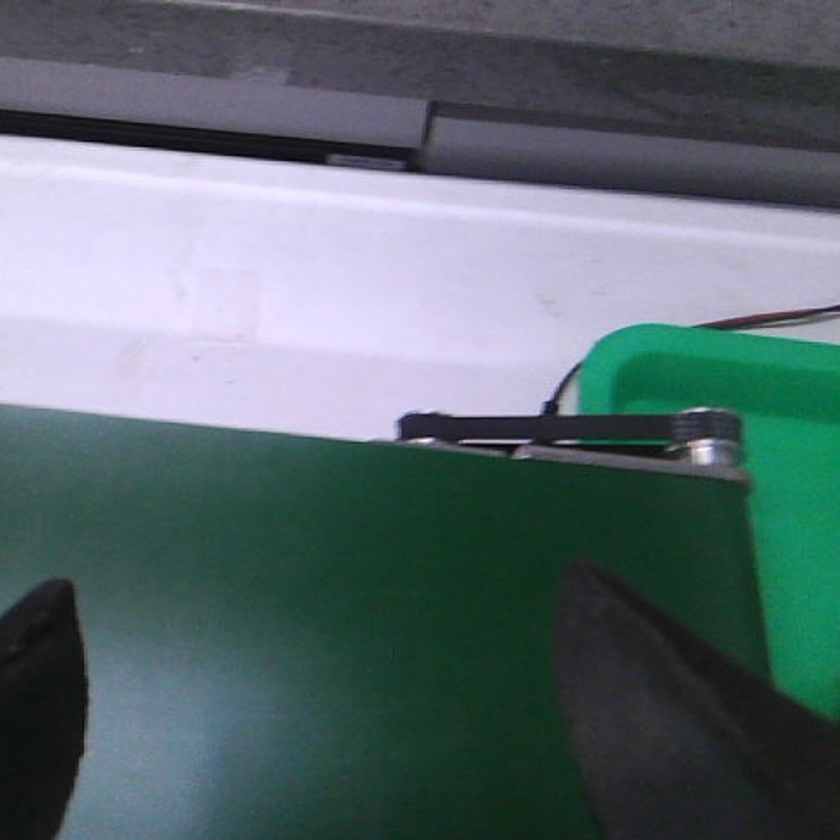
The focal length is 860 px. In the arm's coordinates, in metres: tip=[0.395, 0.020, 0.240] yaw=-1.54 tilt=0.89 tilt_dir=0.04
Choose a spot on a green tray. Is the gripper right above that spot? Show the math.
Green tray: at (805, 395)
Going straight down, the gripper lands at: (337, 780)
Offset right in the image ≈ 0.201 m
Offset up in the image ≈ 0.149 m
Image right, in the arm's axes = (cos(yaw), sin(yaw)) = (cos(-1.54), sin(-1.54)) = (0.031, -1.000)
Image up, in the arm's axes = (-sin(yaw), cos(yaw)) = (1.000, 0.031)
Move = offset right × image right + offset up × image up = 0.201 × (0.031, -1.000) + 0.149 × (1.000, 0.031) = (0.155, -0.196) m
Goal = tip + move = (0.395, 0.020) + (0.155, -0.196) = (0.550, -0.176) m
Length of the move = √(0.155² + (-0.196)²) = 0.250 m
Lined up (within 0.02 m)? 0.250 ≥ 0.02, so no
